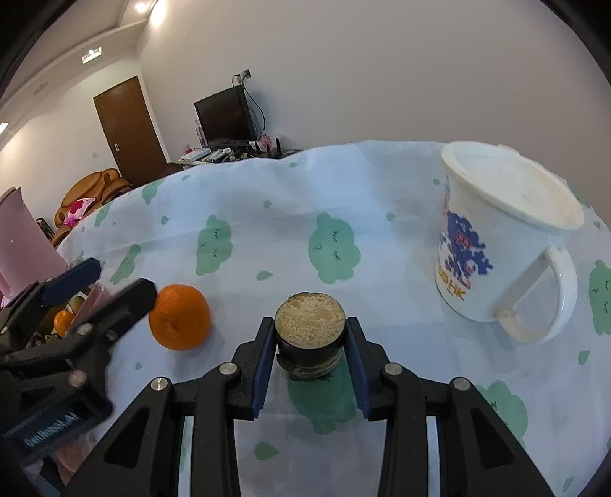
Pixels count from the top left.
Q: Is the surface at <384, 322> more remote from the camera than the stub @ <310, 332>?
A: yes
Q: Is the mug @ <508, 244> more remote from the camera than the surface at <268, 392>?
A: no
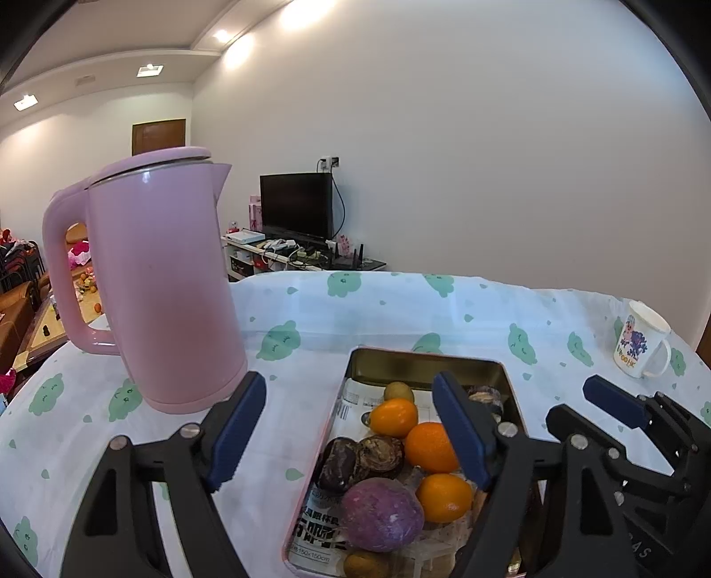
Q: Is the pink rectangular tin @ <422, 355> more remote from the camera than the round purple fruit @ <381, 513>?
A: yes
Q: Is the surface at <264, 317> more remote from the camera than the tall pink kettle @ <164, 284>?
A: yes
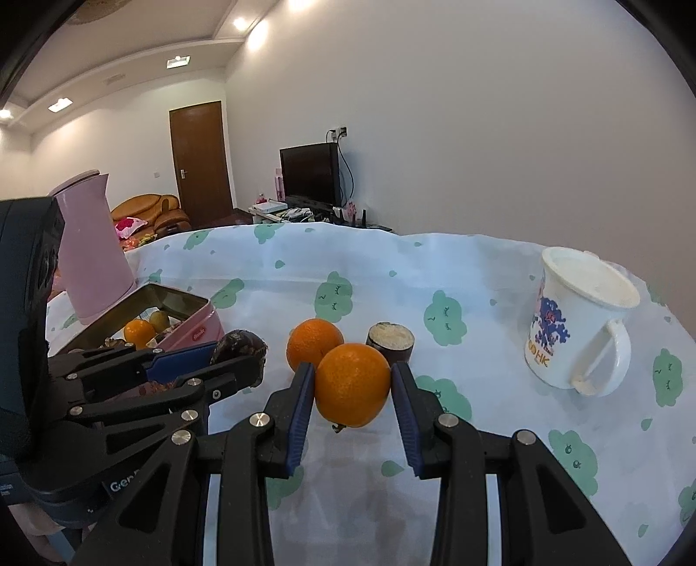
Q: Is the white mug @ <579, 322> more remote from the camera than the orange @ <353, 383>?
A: yes
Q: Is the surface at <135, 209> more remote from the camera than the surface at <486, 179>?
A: yes
